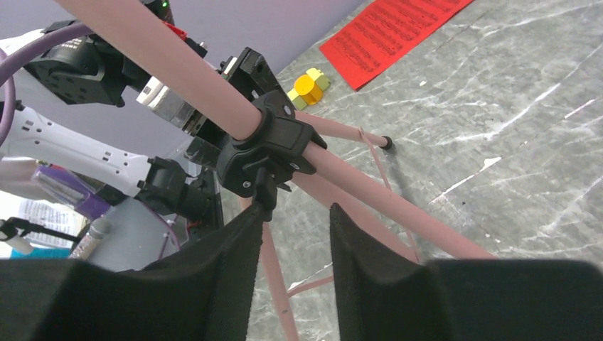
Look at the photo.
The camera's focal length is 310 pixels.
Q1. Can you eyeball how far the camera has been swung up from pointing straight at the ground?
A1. around 47 degrees

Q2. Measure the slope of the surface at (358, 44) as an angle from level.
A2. around 1 degree

